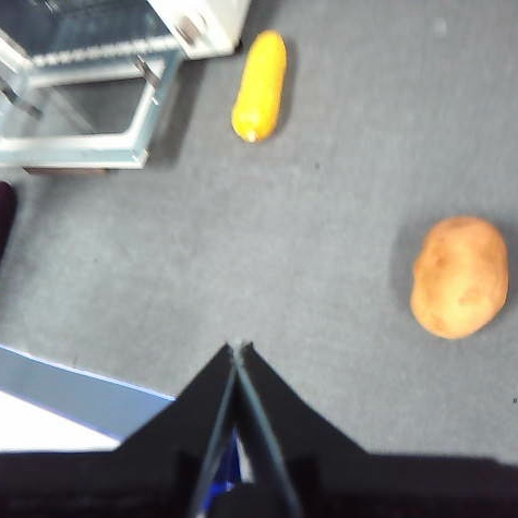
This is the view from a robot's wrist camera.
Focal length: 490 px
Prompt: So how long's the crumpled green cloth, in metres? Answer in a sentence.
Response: I can't spot any crumpled green cloth.

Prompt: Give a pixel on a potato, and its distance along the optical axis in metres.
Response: (x=461, y=275), 0.342 meters

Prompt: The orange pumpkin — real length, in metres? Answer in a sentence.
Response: The camera can't see the orange pumpkin from here.

